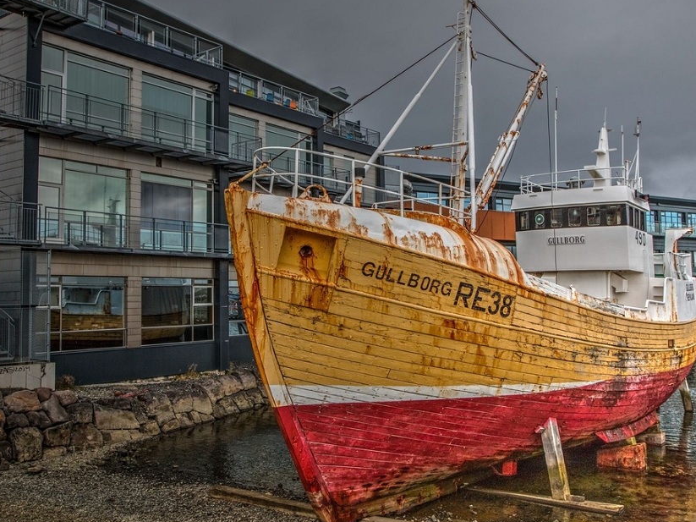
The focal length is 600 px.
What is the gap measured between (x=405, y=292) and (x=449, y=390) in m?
1.91

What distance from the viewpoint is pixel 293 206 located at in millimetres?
8983

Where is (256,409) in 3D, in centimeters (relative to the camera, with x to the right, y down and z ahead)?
(-310, 503, 2064)

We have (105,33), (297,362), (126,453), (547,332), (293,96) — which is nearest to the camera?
(297,362)

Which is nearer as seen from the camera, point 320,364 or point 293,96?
point 320,364

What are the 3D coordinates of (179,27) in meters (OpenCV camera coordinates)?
(-7.52, -10.45, 27.00)

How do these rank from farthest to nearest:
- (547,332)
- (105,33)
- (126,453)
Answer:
(105,33) → (126,453) → (547,332)

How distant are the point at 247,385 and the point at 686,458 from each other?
1346 centimetres

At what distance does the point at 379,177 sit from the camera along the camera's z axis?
3423 cm

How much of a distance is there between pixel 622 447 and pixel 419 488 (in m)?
6.43

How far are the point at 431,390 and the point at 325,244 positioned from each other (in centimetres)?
297

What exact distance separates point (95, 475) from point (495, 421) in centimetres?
835

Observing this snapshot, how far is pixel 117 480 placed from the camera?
12.5 m

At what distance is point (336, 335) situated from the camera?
9.07 metres

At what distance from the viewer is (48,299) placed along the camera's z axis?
16488mm

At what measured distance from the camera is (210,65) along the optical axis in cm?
2366

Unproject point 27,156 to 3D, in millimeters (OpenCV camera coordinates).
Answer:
(-9514, -3095, 18058)

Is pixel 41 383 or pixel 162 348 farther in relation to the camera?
pixel 162 348

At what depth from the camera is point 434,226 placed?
395 inches

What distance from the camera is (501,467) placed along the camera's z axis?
11858 mm

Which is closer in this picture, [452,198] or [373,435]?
[373,435]

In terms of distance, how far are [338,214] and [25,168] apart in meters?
13.1

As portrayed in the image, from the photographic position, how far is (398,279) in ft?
30.6
